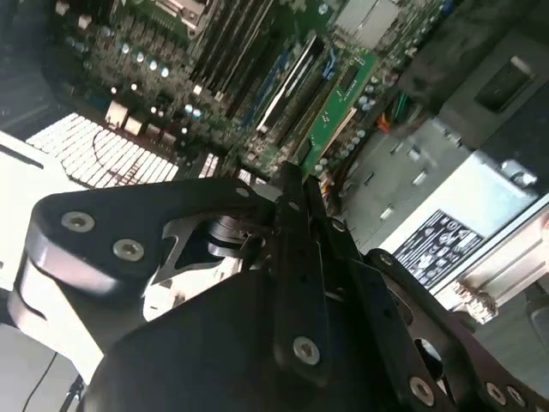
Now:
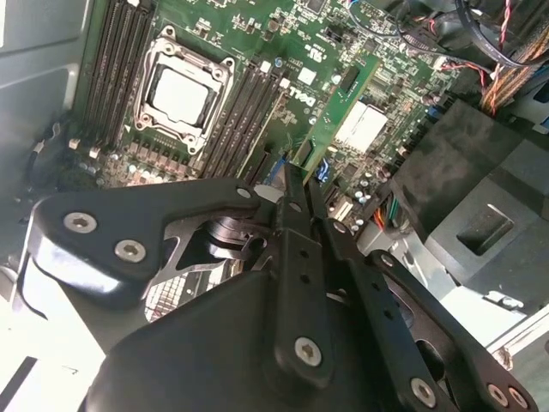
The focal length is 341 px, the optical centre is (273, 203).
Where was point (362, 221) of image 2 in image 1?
[364, 132]
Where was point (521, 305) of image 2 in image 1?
[535, 182]
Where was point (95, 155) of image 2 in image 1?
[85, 25]
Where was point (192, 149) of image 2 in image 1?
[192, 32]
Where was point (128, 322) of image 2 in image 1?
on the gripper
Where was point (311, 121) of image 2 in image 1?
[321, 9]
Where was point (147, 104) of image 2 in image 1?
out of view
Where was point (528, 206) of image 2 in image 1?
out of view
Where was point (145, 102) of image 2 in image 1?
out of view
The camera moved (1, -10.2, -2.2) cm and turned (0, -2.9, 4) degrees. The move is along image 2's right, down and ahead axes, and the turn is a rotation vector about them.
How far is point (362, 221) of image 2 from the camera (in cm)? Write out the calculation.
In image 1: (364, 132)
Lens distortion: small
Without the rotation = (364, 132) rotated by (0, 2.9, -4) degrees = (377, 124)
Shift in y = 124 − 221 = -97 px
Pixels from centre = 124 − 203 = -79 px
Depth = (focal length × move down − pixels from centre × move ahead) / shift = (341 × (-10.2) − (-79) × (-2.2)) / (-97) = (-3478.2 − 173.8) / (-97) = -3652 / (-97) = 37.6 cm
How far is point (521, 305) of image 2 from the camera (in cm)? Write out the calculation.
In image 1: (535, 182)
Lens distortion: small
Without the rotation = (535, 182) rotated by (0, 2.9, -4) degrees = (561, 162)
Shift in y = 162 − 305 = -143 px
Pixels from centre = 162 − 203 = -41 px
Depth = (focal length × move down − pixels from centre × move ahead) / shift = (341 × (-10.2) − (-41) × (-2.2)) / (-143) = (-3478.2 − 90.2) / (-143) = -3568.4 / (-143) = 25.0 cm
